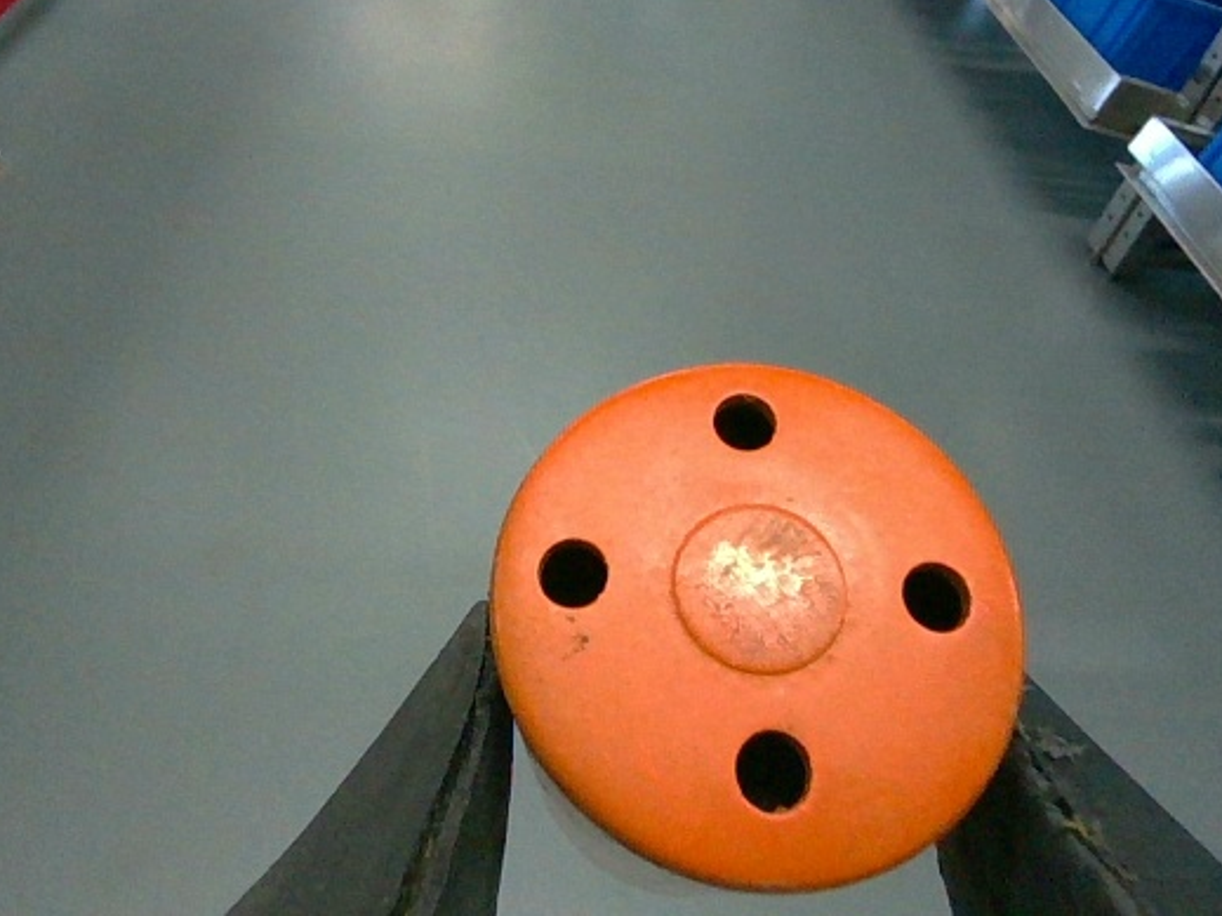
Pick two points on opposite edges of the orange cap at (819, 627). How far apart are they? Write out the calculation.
Actual size ≈ 4.1 cm
Edges: (493, 627), (1020, 627)
Size in pixels = 1020 − 493 = 527 px
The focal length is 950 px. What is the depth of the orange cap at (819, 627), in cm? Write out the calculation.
Distance = focal length × actual size / size in pixels = 950 × 4.1 / 527 = 7.4 cm
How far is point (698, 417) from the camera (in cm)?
8.0
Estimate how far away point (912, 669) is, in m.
0.071
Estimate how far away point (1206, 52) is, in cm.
166.5
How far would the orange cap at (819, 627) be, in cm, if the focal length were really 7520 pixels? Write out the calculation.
Distance = focal length × actual size / size in pixels = 7520 × 4.1 / 527 = 58.5 cm
